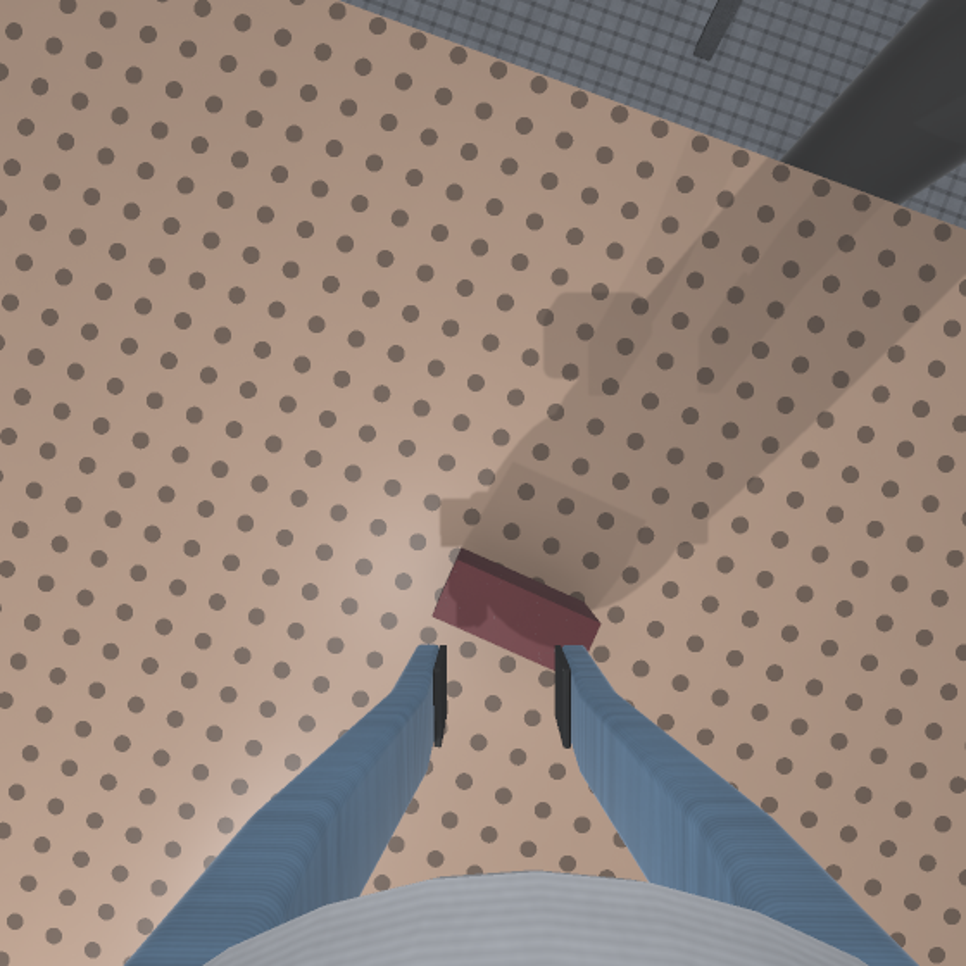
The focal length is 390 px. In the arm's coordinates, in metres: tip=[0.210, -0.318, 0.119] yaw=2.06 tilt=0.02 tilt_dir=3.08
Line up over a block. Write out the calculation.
Block: at (513, 609)
Spot straight below the gripper: (496, 624)
Offset right in the image ≈ 0.007 m
Offset up in the image ≈ 0.007 m
Image right, in the arm's axes = (cos(yaw), sin(yaw)) = (cos(2.06), sin(2.06)) = (-0.470, 0.883)
Image up, in the arm's axes = (-sin(yaw), cos(yaw)) = (-0.883, -0.470)
Move = offset right × image right + offset up × image up = 0.007 × (-0.470, 0.883) + 0.007 × (-0.883, -0.470) = (-0.009, 0.003) m
Target = tip + move = (0.210, -0.318) + (-0.009, 0.003) = (0.201, -0.315) m
Length of the move = √((-0.009)² + 0.003²) = 0.009 m
Lined up before moving (within 0.02 m)? 0.009 < 0.02, so yes
